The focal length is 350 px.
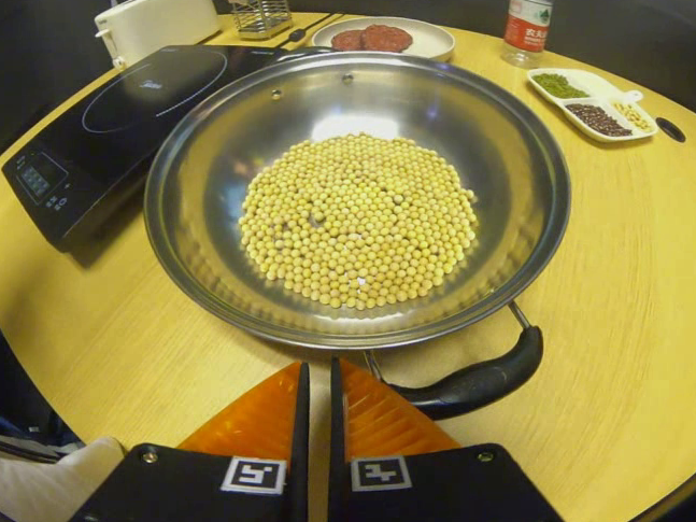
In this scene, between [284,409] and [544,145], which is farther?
[544,145]

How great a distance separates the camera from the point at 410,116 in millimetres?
263

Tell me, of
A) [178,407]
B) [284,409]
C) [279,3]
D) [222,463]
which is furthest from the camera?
[279,3]

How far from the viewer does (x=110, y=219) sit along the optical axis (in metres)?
0.262

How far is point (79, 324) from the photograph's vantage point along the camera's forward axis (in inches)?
8.24

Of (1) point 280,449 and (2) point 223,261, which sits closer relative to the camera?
(1) point 280,449

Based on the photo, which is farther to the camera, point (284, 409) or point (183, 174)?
point (183, 174)

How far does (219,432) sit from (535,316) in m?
0.199

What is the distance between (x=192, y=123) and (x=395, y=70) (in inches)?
6.87

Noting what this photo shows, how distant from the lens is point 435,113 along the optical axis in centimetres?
25.0

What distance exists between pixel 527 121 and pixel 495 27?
444 mm

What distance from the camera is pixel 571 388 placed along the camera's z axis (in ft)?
0.568

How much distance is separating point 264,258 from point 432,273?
0.361 ft

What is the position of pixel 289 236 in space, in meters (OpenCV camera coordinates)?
(-0.039, -0.019, 0.232)

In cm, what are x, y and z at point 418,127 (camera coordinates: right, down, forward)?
(6.1, -12.3, 26.2)

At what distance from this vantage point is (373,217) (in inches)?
9.26

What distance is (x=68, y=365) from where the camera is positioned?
190 millimetres

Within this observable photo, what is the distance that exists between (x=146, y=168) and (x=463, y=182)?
0.258m

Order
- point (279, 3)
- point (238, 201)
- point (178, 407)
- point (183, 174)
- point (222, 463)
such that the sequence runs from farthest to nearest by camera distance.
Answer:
point (279, 3), point (238, 201), point (183, 174), point (178, 407), point (222, 463)

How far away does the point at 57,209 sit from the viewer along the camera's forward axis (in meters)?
0.212

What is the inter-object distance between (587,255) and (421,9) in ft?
1.869

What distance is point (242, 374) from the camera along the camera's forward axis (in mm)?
194

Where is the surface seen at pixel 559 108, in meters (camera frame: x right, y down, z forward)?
(0.261, -0.194, 0.317)
